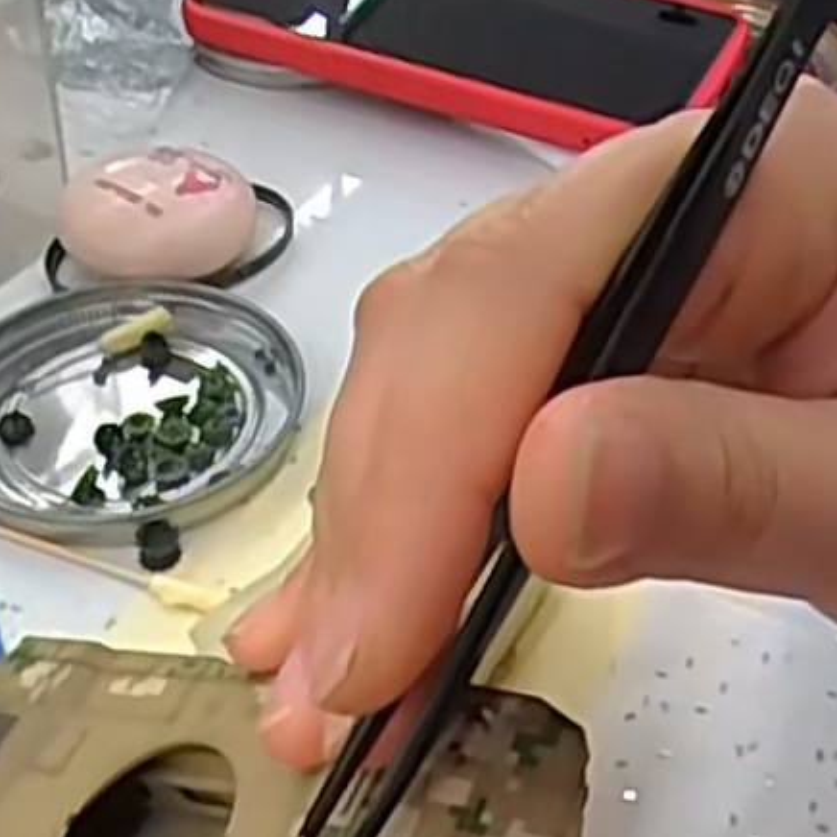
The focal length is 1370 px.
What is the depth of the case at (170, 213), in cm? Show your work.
Edge pixels: (59, 213), (257, 213)
Real size ≈ 5.0 cm
Apparent size = 257 - 59 = 198 px
Depth = focal length × real size / apparent size = 1370 × 5.0 / 198 = 34.6 cm
